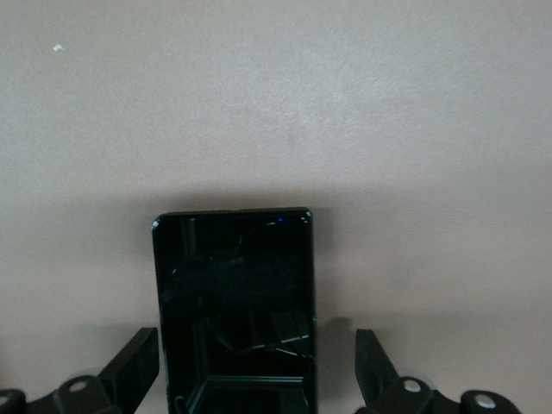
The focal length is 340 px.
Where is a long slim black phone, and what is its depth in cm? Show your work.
Position in the image: (235, 271)
Edges: (161, 315), (314, 310)
Span in the image = √((314 - 161)² + (315 - 310)²) = 153 px
Real span ≈ 6.4 cm
Distance = focal length · real span / span in the image = 340 · 6.4 / 153 = 14.2 cm
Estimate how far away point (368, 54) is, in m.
0.14
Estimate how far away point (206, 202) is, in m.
0.15
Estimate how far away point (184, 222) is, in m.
0.13
